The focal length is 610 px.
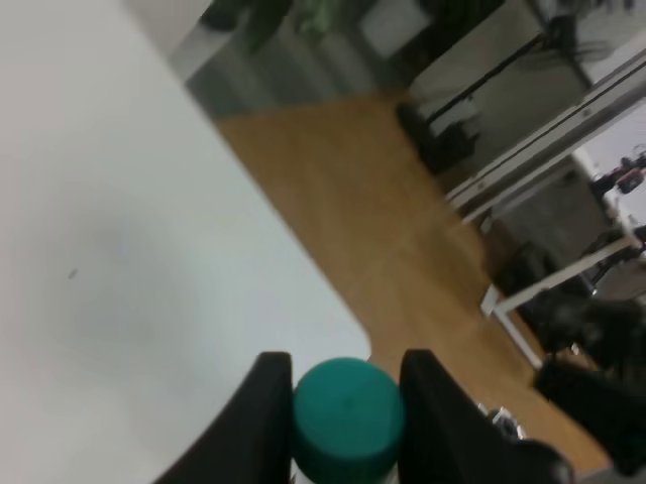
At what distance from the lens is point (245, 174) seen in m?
0.712

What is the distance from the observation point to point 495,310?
10.786 ft

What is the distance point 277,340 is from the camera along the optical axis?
584 millimetres

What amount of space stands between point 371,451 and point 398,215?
2977 millimetres

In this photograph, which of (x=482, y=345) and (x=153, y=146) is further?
(x=482, y=345)

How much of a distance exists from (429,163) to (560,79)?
97.7 centimetres

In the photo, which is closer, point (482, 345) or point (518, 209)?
point (482, 345)

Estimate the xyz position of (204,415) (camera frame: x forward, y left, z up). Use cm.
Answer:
(46.9, 9.5, -13.0)

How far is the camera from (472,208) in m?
4.001

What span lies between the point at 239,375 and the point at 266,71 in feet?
8.188

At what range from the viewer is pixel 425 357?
115 millimetres

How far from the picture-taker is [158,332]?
48.3cm

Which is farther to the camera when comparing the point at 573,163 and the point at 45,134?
the point at 573,163

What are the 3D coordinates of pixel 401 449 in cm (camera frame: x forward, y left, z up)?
(11.5, -1.3, -3.8)

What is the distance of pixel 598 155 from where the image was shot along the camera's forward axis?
3.389m

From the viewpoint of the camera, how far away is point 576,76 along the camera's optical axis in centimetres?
382.1

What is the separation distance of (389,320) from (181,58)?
1261 millimetres

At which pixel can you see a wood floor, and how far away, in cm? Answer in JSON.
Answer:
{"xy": [343, 201], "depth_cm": 266.6}
